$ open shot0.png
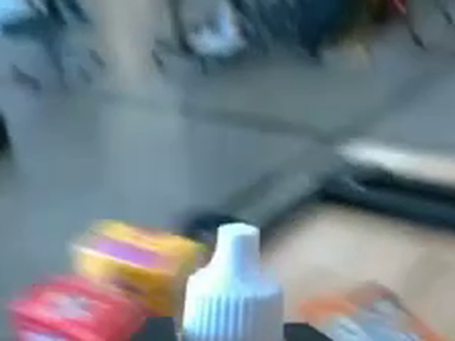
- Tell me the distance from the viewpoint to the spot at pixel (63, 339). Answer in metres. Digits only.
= 0.34
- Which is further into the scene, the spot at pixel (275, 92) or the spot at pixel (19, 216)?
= spot at pixel (275, 92)
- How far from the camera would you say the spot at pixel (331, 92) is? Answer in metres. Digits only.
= 3.84
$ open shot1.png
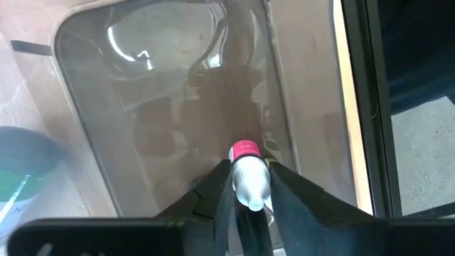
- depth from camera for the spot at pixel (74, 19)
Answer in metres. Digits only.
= 0.12
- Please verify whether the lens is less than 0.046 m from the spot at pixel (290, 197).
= no
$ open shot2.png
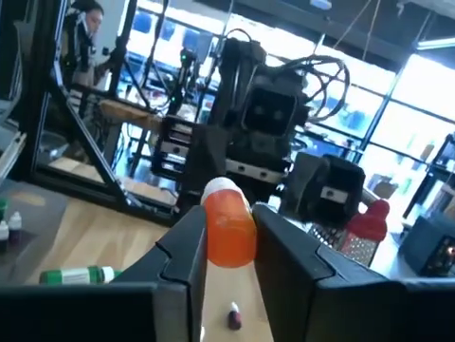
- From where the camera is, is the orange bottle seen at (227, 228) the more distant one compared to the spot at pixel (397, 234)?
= no
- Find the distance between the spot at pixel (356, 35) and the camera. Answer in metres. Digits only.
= 4.34
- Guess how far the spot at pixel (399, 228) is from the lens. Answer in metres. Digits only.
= 3.98
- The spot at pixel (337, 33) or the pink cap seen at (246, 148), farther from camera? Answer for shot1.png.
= spot at pixel (337, 33)
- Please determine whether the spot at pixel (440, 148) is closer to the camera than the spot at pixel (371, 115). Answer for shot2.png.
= yes
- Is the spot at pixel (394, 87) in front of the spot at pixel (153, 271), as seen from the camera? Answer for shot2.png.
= no
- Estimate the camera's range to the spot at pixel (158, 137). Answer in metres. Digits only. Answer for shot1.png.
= 0.14
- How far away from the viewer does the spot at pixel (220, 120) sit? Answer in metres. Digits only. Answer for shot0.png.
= 3.56
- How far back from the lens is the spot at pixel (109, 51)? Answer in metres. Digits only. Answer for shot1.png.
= 0.13
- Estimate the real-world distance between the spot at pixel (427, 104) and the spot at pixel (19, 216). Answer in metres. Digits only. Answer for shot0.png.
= 2.15
